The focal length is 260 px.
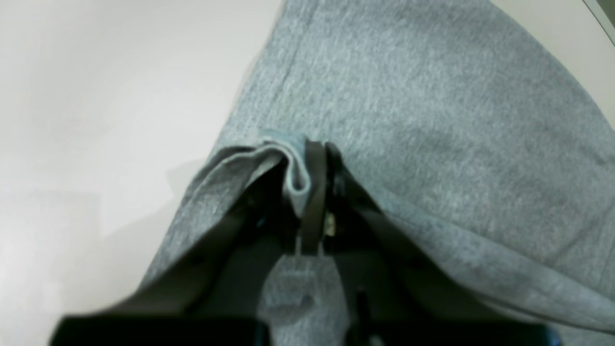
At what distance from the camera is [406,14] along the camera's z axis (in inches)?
7.21

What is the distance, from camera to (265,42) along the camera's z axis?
0.17m

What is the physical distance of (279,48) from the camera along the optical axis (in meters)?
0.17

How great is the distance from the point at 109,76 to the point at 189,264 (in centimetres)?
13.6

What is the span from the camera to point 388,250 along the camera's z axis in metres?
0.07

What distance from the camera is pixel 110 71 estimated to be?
0.14 meters

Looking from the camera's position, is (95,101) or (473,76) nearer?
(95,101)

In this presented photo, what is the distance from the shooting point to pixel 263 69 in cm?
16.2

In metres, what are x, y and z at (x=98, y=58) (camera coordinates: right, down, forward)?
(-0.117, -0.064, 0.140)

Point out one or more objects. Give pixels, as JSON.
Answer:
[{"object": "fabric", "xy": [432, 120]}]

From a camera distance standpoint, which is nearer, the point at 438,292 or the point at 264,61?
the point at 438,292

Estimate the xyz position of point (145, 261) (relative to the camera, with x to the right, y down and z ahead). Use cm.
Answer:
(-8.5, 4.4, 13.3)

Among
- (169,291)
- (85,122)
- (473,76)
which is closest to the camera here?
(169,291)

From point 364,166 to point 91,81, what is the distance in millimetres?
158

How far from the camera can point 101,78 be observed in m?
0.14

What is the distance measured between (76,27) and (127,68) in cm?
3.4

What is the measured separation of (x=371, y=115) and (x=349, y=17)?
2.73 inches

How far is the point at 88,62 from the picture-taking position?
0.455 feet
